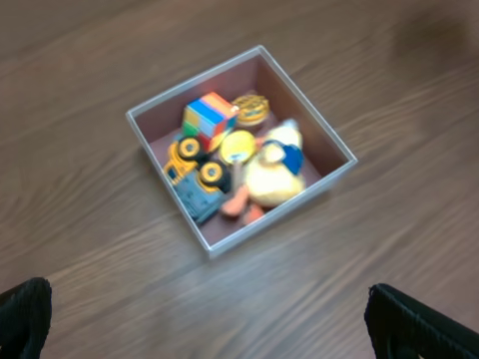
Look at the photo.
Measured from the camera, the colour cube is 0.418 meters away.
